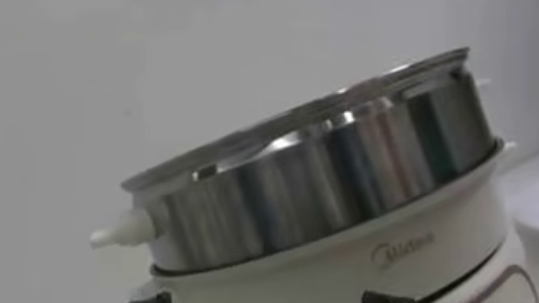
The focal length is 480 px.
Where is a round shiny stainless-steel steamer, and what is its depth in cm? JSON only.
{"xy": [321, 169], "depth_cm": 26.5}
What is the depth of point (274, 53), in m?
0.73
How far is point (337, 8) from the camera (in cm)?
76.1
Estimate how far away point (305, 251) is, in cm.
26.6
